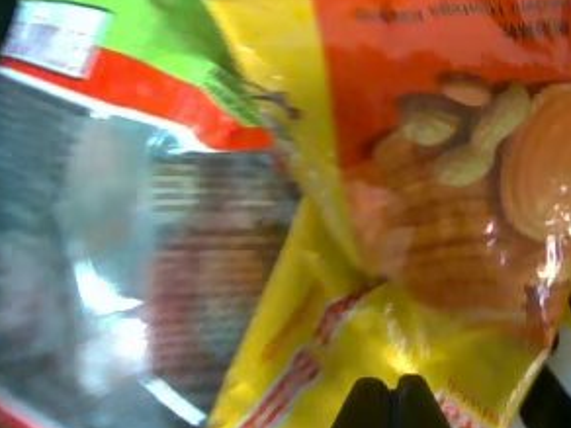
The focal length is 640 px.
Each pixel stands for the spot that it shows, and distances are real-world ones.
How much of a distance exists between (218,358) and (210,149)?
0.039 metres

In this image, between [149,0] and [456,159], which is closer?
[456,159]

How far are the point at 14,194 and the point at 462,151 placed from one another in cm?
9.6

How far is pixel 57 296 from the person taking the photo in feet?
0.428

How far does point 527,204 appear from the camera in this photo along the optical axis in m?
0.081

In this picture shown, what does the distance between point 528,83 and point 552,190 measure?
0.048 ft

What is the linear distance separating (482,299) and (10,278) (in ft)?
0.326

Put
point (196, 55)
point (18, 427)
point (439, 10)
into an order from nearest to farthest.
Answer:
point (439, 10), point (196, 55), point (18, 427)

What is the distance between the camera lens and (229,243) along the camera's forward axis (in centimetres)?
12.1

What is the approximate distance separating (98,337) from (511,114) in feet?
0.285

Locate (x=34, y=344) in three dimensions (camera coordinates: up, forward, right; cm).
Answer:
(-2.6, 13.6, -4.9)

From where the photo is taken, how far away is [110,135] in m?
0.116

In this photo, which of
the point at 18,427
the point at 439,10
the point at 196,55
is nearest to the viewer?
the point at 439,10

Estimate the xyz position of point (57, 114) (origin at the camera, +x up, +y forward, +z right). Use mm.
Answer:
(18, 122, -41)

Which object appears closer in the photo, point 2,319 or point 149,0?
point 149,0

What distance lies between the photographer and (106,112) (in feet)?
0.377

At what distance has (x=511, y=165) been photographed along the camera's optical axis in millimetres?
81

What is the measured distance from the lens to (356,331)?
9.8 cm

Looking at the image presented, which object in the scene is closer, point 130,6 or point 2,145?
point 130,6

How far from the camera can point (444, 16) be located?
7.7cm

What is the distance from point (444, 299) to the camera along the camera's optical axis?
3.57 inches

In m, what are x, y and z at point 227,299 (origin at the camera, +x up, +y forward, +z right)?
(-0.016, 0.123, -0.010)
